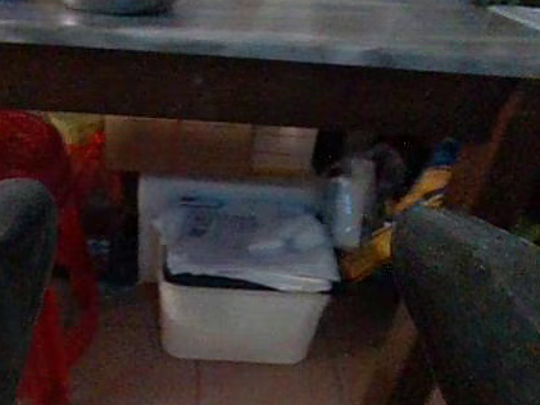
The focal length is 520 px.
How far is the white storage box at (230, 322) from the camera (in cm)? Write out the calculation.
Real size ≈ 29.4 cm
Edge pixels: (160, 315), (315, 332)
Size in the image = sqrt((315 - 160)^2 + (332 - 315)^2) = 156 px
Distance from the camera = focal length * real size / size in the image = 520 * 29.4 / 156 = 98.0 cm
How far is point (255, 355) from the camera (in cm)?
101.9
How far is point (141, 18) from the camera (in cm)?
51.9
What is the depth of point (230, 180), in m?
1.065
